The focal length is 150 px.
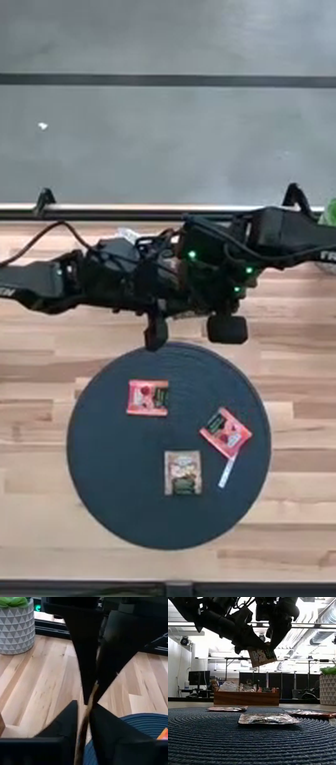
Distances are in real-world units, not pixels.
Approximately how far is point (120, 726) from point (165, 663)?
50.2 centimetres

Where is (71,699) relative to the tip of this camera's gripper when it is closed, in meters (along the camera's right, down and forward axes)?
(-0.029, 0.021, 0.225)

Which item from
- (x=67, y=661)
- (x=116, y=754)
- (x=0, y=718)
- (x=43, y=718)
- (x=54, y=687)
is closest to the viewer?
(x=116, y=754)

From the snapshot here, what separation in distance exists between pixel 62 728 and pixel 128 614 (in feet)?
0.223

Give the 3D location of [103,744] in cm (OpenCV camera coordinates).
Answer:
(0.9, 3.1, 7.4)

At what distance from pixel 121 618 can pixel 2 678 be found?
333 millimetres

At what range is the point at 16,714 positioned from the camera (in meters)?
0.284

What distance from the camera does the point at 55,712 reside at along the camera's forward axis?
303 mm

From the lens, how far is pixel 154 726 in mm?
319

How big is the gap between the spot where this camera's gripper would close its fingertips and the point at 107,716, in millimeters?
32

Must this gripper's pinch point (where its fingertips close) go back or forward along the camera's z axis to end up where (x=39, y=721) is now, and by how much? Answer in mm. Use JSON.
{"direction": "forward", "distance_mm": 174}

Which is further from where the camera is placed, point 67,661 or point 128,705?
point 67,661

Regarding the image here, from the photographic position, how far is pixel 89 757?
253 mm

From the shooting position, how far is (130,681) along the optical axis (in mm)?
410

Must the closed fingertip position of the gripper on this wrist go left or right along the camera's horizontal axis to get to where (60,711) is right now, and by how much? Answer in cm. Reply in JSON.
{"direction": "left", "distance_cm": 5.0}

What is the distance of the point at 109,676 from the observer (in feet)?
0.347

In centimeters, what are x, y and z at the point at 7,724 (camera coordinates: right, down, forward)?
(-14.2, 8.0, 26.7)

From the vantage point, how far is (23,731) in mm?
264

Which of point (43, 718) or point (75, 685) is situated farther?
point (75, 685)

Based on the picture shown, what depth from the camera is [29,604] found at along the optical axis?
35.6cm

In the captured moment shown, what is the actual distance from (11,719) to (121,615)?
268 millimetres

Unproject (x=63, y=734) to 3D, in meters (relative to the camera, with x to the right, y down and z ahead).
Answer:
(-0.008, 0.022, 0.060)

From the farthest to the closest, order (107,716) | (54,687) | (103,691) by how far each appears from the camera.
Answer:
(54,687)
(103,691)
(107,716)

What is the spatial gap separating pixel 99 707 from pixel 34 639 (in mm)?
411

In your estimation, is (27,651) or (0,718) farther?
(27,651)

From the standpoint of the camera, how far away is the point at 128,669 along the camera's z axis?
0.448 m

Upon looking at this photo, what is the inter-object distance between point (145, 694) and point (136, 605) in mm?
335
